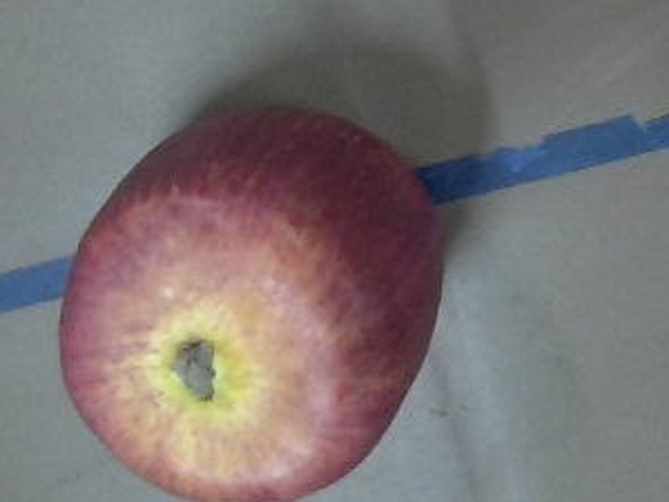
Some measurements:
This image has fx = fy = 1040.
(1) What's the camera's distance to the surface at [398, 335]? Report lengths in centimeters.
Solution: The camera is 20.5cm from the surface at [398, 335].
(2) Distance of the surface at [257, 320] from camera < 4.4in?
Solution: no
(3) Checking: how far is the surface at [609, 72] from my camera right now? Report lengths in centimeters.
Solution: It's 22.4cm away.
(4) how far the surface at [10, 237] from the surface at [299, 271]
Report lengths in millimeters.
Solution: Approximately 98mm.
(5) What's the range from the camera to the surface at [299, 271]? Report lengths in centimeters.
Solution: 19.7cm from the camera.
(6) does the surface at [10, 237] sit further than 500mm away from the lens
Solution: no
